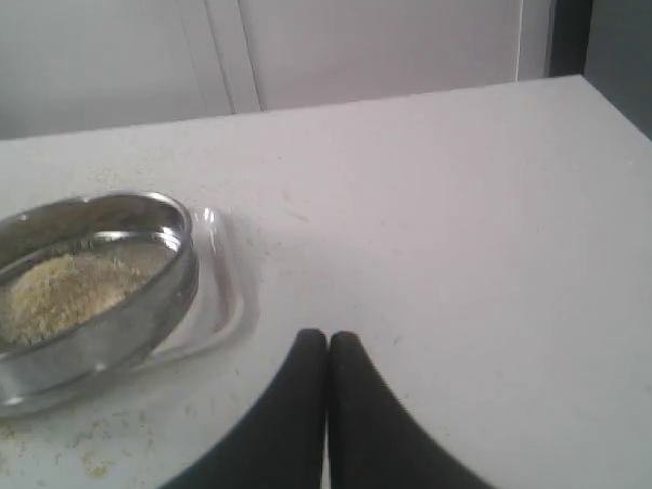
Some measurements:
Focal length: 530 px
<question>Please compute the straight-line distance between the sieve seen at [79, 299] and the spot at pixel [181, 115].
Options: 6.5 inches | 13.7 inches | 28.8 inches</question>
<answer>28.8 inches</answer>
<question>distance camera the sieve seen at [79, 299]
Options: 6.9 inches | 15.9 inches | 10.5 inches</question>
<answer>15.9 inches</answer>
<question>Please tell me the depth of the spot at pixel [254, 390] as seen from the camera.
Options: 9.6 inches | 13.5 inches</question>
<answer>13.5 inches</answer>
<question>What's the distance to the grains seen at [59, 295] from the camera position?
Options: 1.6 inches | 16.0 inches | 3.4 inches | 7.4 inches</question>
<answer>16.0 inches</answer>
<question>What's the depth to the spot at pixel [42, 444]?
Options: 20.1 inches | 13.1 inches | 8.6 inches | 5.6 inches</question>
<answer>13.1 inches</answer>
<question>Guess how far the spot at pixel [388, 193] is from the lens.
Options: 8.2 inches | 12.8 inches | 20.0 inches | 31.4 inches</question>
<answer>20.0 inches</answer>
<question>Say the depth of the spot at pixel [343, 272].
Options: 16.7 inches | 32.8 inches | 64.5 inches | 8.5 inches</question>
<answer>16.7 inches</answer>
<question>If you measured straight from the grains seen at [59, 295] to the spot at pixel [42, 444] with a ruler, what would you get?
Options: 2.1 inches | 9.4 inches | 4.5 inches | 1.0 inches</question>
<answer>4.5 inches</answer>
